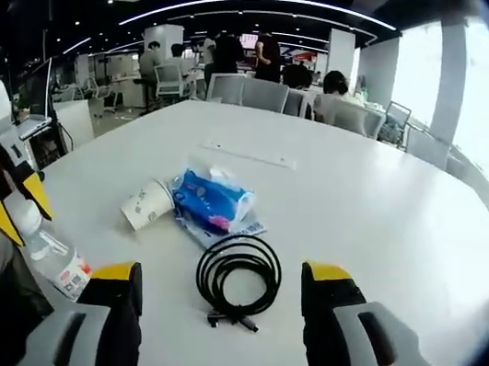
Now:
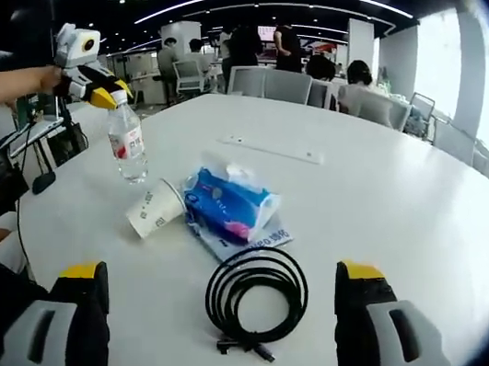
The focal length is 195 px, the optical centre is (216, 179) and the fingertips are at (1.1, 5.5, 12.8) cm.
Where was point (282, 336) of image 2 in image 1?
[262, 309]
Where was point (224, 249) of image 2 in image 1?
[208, 239]
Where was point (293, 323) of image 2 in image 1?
[270, 297]
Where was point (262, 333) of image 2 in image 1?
[246, 306]
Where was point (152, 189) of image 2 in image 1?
[144, 187]
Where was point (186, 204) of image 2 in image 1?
[174, 201]
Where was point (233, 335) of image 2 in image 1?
[221, 309]
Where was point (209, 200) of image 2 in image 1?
[194, 197]
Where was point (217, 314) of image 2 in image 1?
[206, 291]
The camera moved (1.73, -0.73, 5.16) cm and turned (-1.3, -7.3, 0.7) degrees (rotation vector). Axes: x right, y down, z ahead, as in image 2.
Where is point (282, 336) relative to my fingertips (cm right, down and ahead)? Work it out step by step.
Match in image 1: (262, 309)
Lens distortion: too large to triangulate
Estimated depth: about 15.1 cm
Right of the camera: about 7.1 cm
Down from the camera: about 17.0 cm
From the fingertips = (right, down, depth) - fingertips = (7.1, 17.0, 15.1) - (1.1, 5.5, 12.8) = (6.0, 11.5, 2.3) cm
Between the fingers? no
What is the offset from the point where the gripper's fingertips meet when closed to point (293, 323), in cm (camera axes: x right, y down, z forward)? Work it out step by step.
Match in image 1: (270, 297)
Lens distortion: too large to triangulate
Estimated depth: about 16.0 cm
Right of the camera: about 8.5 cm
Down from the camera: about 16.0 cm
From the fingertips = (right, down, depth) - fingertips = (8.5, 16.0, 16.0) - (1.1, 5.5, 12.8) = (7.4, 10.5, 3.2) cm
Between the fingers? no
